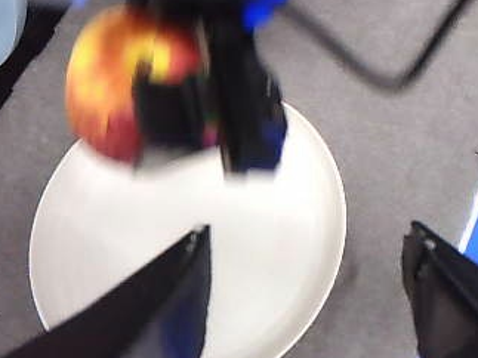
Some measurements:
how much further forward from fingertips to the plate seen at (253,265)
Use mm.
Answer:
Approx. 249 mm.
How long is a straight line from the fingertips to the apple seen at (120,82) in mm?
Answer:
Approx. 131 mm.
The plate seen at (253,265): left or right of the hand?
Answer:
Left.
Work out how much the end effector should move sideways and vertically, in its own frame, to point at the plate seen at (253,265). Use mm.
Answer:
Left by 35 mm, down by 163 mm.
